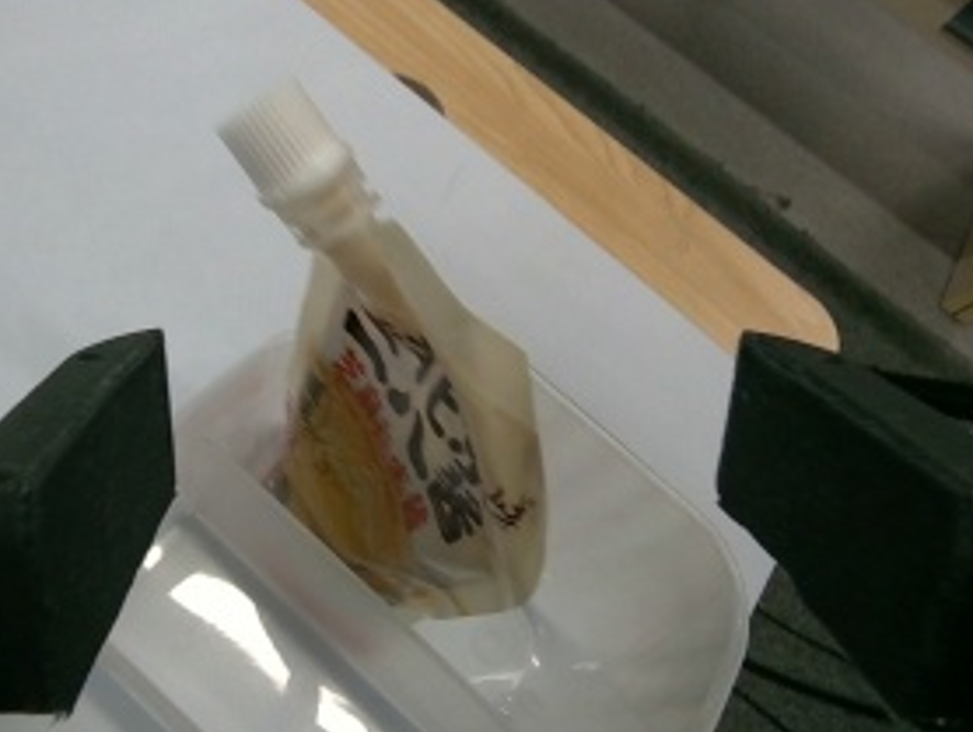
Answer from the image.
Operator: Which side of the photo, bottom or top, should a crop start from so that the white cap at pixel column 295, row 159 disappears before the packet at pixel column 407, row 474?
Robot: top
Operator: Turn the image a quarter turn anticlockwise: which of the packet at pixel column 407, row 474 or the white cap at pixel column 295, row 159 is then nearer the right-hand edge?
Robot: the packet
